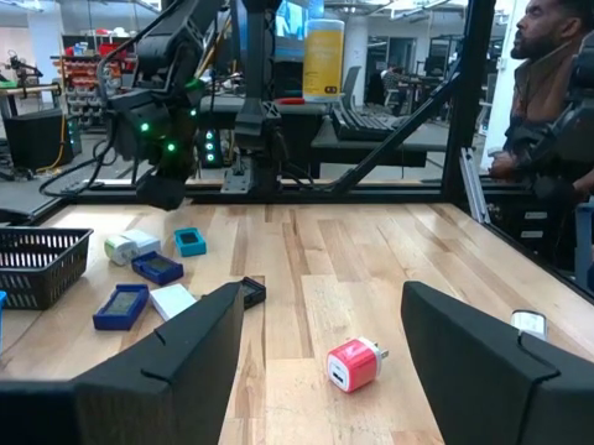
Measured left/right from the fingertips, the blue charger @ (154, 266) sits 174 millimetres left.
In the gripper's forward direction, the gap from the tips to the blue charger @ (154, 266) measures 341 millimetres.
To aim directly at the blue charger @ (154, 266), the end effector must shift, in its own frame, down.
